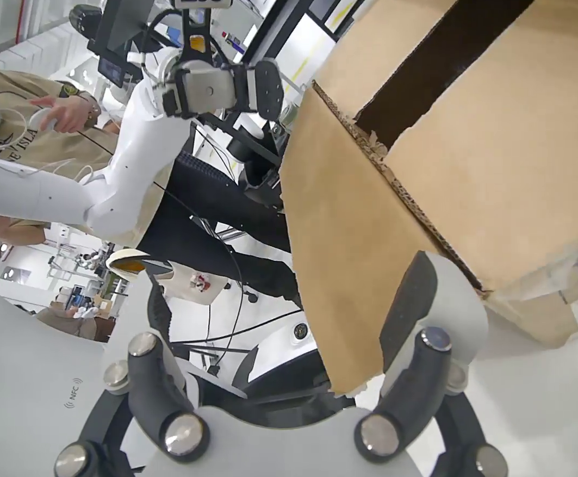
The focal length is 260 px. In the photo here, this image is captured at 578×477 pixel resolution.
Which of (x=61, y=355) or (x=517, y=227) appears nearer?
(x=517, y=227)

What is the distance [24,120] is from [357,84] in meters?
0.894

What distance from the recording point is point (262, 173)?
140.9 cm

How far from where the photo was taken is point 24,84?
2.246ft

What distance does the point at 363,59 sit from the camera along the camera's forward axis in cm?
24.7

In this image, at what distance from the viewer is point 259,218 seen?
1.075m

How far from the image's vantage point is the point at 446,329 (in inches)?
2.94

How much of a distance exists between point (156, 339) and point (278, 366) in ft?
2.310

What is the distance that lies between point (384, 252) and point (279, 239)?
39.26 inches

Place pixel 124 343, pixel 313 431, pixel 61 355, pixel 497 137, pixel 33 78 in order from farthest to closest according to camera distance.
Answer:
pixel 33 78, pixel 61 355, pixel 497 137, pixel 124 343, pixel 313 431

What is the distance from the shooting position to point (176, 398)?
66mm

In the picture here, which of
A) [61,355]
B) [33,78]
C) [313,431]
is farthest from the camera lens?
[33,78]

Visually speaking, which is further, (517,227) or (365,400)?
(365,400)

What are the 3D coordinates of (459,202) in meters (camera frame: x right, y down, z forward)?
(0.083, -0.017, 0.125)

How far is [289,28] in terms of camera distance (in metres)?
0.578

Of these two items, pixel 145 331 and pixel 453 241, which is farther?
pixel 453 241

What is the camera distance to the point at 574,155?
9.0cm

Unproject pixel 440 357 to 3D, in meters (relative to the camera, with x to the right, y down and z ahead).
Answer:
(0.040, 0.032, 0.067)

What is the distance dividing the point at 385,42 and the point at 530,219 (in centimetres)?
21.3

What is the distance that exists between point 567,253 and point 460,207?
46 mm

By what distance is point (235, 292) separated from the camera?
1750 mm

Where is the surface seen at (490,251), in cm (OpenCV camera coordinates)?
(8.6, 0.6, 10.8)

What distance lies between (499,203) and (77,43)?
6090 millimetres
